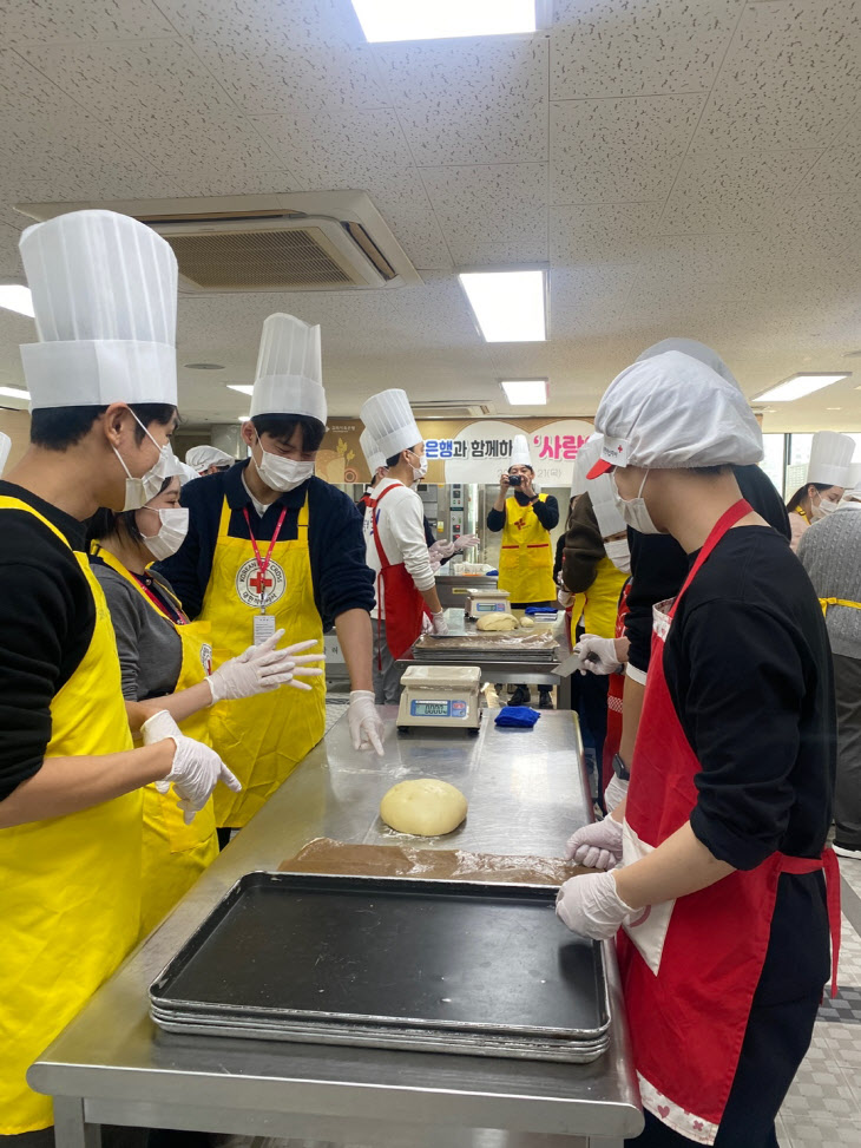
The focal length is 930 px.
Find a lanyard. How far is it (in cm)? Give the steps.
Location: (269, 552)
Opposite edges: (262, 612), (282, 506)
Span in the image = sqrt((282 - 262)**2 + (612 - 506)**2) = 108 px
Actual span ~ 26.2 cm
Distance from the camera = focal length * actual span / span in the image = 930 * 26.2 / 108 = 225.6 cm
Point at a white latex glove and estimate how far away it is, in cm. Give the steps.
Location: (188, 766)
Opposite edges: (153, 714), (208, 800)
Span in the image = sqrt((208 - 153)**2 + (800 - 714)**2) = 102 px
Actual span ~ 16.5 cm
Distance from the camera = focal length * actual span / span in the image = 930 * 16.5 / 102 = 150.4 cm
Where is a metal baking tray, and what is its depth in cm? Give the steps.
Location: (390, 969)
Opposite edges: (175, 958), (603, 979)
Span in the image = sqrt((603 - 175)**2 + (979 - 958)**2) = 429 px
Actual span ~ 56.5 cm
Distance from the camera = focal length * actual span / span in the image = 930 * 56.5 / 429 = 122.5 cm
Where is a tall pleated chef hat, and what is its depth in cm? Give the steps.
Location: (100, 310)
Opposite edges: (91, 211), (107, 402)
Span in the image = sqrt((107 - 91)**2 + (402 - 211)**2) = 192 px
Actual span ~ 29.1 cm
Distance from the camera = focal length * actual span / span in the image = 930 * 29.1 / 192 = 141.0 cm
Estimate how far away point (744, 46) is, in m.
1.91
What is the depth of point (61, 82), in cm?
206.8
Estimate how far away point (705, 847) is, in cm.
113.9
